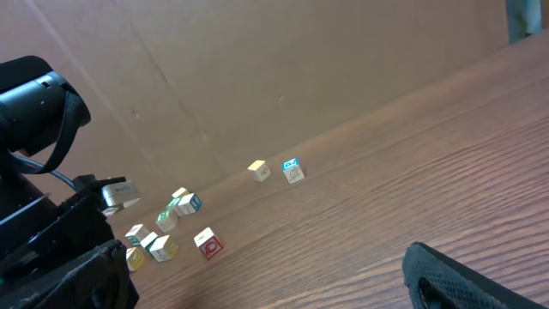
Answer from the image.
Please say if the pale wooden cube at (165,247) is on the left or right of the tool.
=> Left.
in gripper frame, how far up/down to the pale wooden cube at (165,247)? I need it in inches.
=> 10.6in down.
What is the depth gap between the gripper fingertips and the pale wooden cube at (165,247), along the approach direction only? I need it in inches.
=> Approx. 11.3in.
